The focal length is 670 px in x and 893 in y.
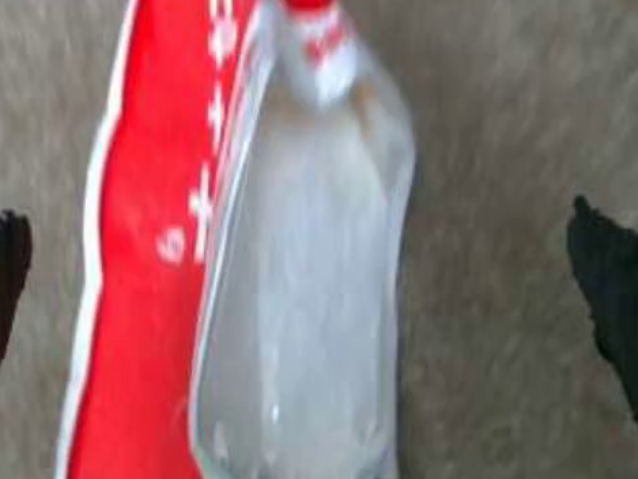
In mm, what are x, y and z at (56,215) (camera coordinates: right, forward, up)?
(-93, 227, 6)

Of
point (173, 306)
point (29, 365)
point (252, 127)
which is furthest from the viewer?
point (29, 365)

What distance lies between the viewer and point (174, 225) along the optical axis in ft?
0.605

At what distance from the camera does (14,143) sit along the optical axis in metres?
0.237

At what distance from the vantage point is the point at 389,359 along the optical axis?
0.554 feet

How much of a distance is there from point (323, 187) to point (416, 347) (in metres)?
0.051

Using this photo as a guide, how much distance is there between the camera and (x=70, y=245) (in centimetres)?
22.3

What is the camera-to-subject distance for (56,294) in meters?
0.221

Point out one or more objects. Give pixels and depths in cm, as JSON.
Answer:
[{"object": "packet", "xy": [236, 294], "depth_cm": 14.3}]

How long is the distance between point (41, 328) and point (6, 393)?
2.1 cm

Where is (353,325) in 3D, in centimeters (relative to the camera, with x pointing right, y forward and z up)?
(0.8, 16.2, -1.6)

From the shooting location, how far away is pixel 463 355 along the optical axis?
0.610ft

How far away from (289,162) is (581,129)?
86 mm

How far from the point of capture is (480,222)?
19.1 cm

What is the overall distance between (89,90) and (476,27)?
13.3cm

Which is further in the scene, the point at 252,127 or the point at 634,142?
the point at 634,142

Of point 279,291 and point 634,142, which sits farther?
point 634,142

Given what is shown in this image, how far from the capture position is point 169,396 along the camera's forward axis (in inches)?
6.90
